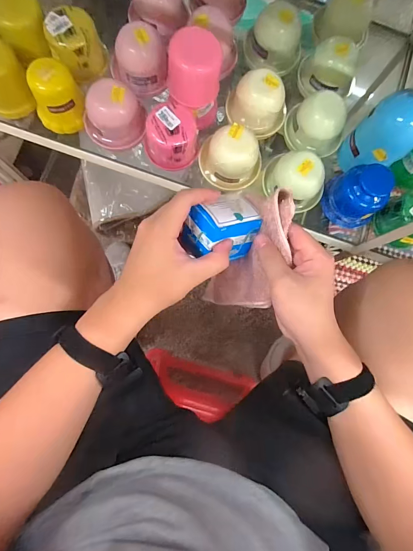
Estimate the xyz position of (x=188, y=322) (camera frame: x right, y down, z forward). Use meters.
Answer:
(-0.051, 0.134, 0.890)

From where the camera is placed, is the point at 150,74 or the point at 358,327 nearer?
the point at 358,327

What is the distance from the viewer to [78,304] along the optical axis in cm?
36.9

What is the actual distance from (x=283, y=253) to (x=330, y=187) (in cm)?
20.2

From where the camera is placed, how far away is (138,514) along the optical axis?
0.899 ft

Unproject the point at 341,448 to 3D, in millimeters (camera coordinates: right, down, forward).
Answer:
(145, 186, 334)

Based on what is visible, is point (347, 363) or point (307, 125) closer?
point (347, 363)

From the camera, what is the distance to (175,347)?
871 millimetres

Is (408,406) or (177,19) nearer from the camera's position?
(408,406)

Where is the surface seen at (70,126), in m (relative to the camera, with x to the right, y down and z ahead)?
(-0.208, -0.227, 0.473)

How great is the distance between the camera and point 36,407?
0.290m

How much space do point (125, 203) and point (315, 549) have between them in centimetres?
67.4

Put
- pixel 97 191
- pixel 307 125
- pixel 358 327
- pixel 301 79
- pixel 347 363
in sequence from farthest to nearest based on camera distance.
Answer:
pixel 97 191 → pixel 301 79 → pixel 307 125 → pixel 358 327 → pixel 347 363

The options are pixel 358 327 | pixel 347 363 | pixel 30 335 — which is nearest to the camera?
pixel 347 363

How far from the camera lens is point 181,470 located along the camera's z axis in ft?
1.107

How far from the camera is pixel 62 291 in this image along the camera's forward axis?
358mm

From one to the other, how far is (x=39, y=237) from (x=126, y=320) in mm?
144

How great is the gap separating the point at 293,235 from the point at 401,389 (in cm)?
24.0

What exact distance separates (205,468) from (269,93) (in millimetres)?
490

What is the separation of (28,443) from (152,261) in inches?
7.81

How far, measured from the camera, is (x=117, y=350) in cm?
31.5

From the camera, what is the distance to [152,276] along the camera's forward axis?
31.1 cm

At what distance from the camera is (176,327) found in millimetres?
879
